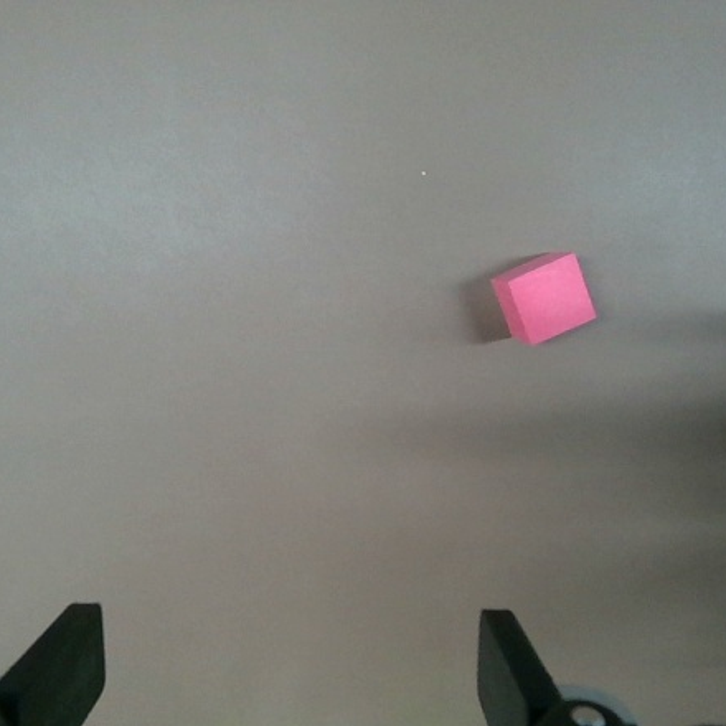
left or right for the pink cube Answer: right
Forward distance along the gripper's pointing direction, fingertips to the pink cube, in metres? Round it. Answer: 0.38
